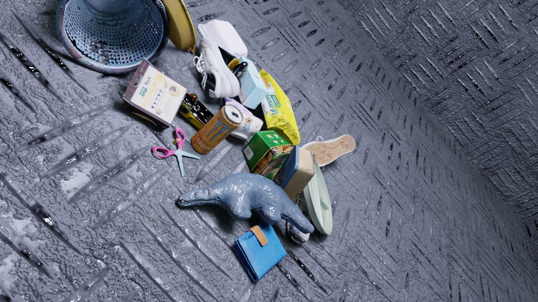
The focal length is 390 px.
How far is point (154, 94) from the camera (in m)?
0.867
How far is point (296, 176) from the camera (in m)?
0.985
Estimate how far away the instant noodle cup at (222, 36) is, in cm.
128.5
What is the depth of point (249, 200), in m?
0.876
